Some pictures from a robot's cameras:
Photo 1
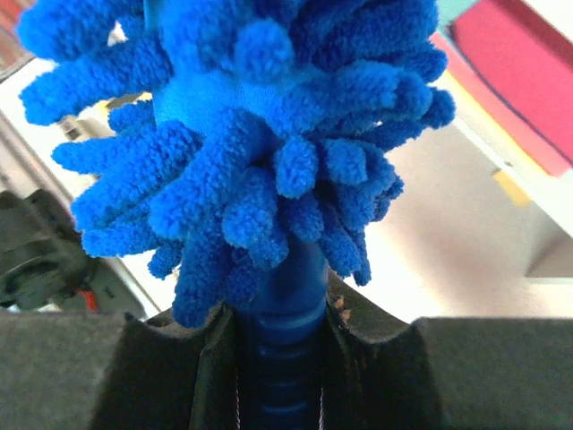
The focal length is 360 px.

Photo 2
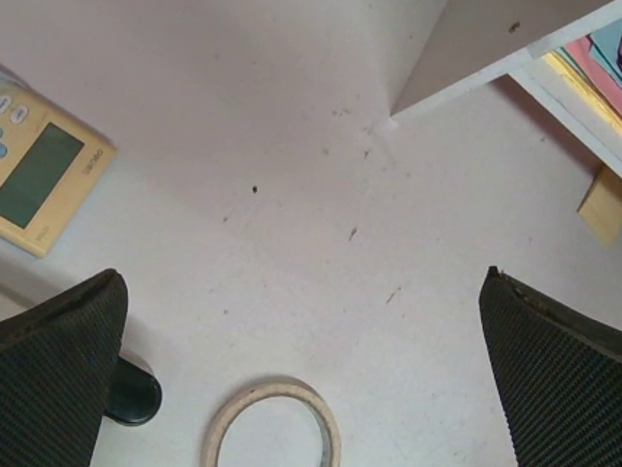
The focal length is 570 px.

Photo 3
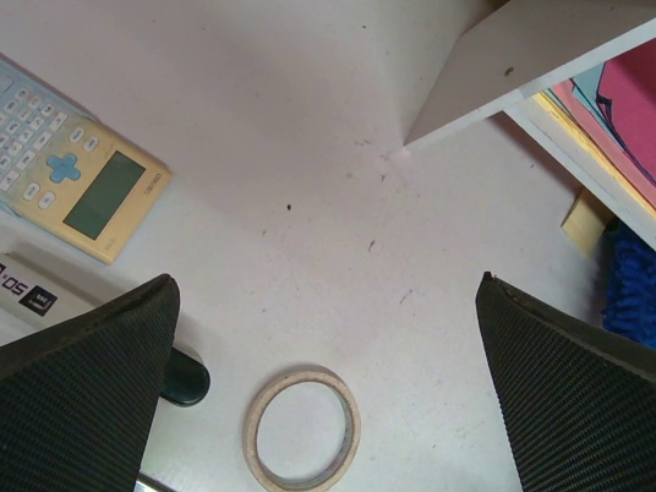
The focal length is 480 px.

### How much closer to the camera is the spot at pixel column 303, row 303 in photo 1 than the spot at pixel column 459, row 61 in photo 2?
312 millimeters

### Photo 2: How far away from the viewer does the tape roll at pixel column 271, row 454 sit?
373 millimeters

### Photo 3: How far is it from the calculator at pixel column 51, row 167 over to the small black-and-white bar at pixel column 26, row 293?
84 millimeters

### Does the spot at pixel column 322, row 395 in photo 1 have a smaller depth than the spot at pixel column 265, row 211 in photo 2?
Yes

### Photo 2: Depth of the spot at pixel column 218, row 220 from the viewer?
378 millimeters

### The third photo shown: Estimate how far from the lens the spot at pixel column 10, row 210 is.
298 millimeters

